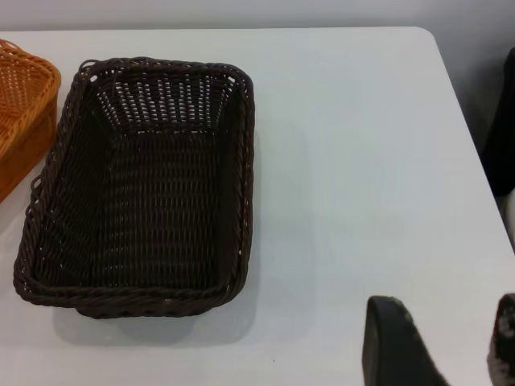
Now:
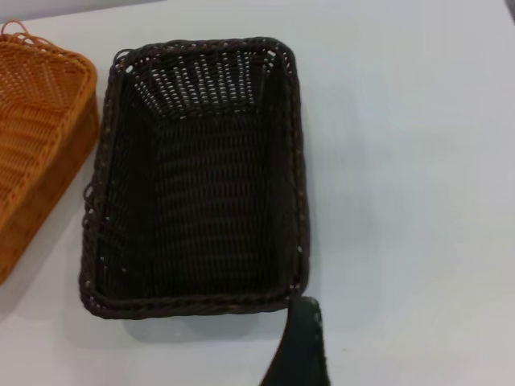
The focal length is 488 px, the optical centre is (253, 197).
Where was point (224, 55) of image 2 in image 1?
[187, 77]
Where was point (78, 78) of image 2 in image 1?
[42, 82]
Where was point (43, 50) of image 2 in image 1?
[10, 53]
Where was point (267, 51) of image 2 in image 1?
[227, 77]
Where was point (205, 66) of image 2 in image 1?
[168, 84]
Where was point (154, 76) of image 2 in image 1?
[117, 89]
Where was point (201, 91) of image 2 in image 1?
[161, 108]
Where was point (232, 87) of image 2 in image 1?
[192, 108]
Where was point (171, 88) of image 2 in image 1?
[132, 102]
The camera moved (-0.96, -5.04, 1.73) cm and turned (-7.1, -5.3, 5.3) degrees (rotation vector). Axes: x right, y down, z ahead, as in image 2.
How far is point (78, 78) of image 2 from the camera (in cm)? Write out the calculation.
Same point in image 1: (42, 82)
Lens distortion: small
Corrected for the turn = (42, 82) rotated by (7.1, 5.3, -5.3) degrees = (75, 40)
Shift in y = 40 - 78 = -38 px
Pixels from centre = 40 - 197 = -157 px
Depth = (focal length * move down - pixels from centre * move ahead) / shift = (488 * (-5.04) - (-157) * 1.73) / (-38) = (-2459.52 - (-271.61)) / (-38) = -2187.91 / (-38) = 57.6 cm
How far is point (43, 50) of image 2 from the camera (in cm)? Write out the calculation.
Same point in image 1: (10, 53)
Lens distortion: small
Corrected for the turn = (10, 53) rotated by (7.1, 5.3, -5.3) degrees = (40, 14)
Shift in y = 14 - 50 = -36 px
Pixels from centre = 14 - 197 = -183 px
Depth = (focal length * move down - pixels from centre * move ahead) / shift = (488 * (-5.04) - (-183) * 1.73) / (-36) = (-2459.52 - (-316.59)) / (-36) = -2142.93 / (-36) = 59.5 cm
